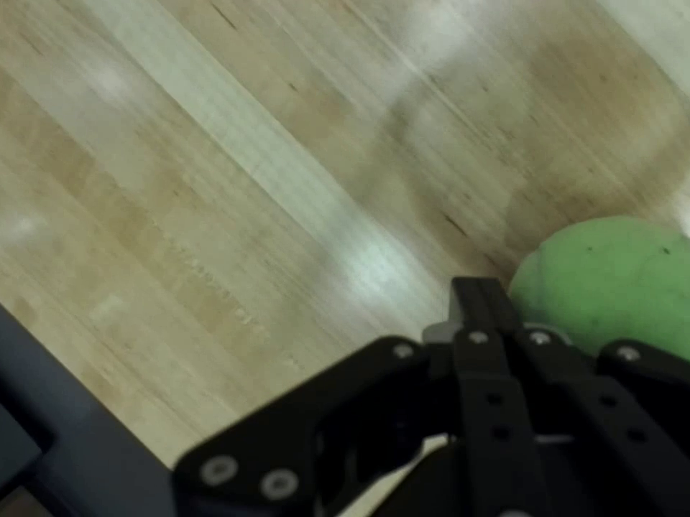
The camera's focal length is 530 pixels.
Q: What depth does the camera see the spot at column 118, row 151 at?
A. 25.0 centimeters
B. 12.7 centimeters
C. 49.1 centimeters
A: A
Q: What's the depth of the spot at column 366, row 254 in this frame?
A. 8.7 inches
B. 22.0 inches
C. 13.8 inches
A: A
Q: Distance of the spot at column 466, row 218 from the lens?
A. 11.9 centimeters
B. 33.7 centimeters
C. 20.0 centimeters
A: C
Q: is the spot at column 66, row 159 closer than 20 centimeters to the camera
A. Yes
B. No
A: B
